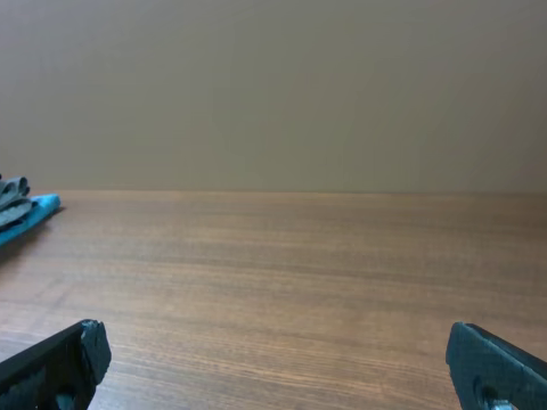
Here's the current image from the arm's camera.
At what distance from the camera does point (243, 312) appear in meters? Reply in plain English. Looks like 0.380 meters.
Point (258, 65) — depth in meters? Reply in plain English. It's 0.560 meters away.
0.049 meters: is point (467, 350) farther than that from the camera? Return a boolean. true
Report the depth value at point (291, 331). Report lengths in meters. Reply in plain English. Roughly 0.350 meters.
